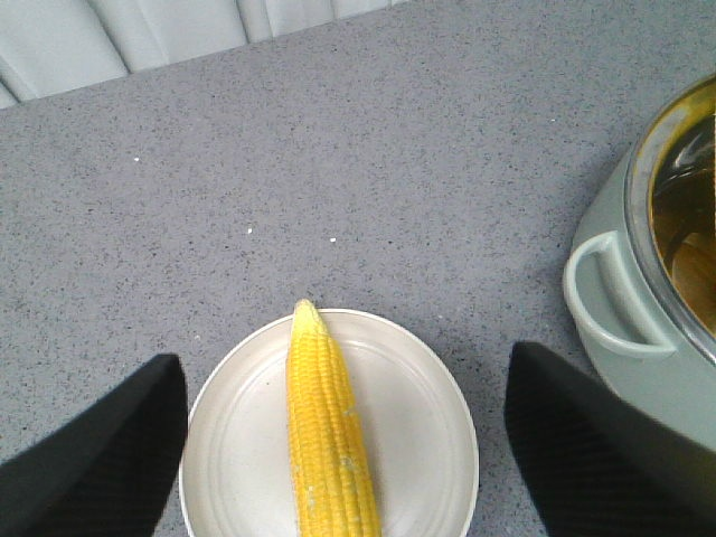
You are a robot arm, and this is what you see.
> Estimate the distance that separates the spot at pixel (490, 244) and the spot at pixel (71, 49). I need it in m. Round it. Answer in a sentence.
It's about 0.43 m.
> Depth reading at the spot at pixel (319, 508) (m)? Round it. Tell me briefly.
Looks like 0.33 m.
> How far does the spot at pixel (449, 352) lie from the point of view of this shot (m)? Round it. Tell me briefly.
Looks like 0.41 m.
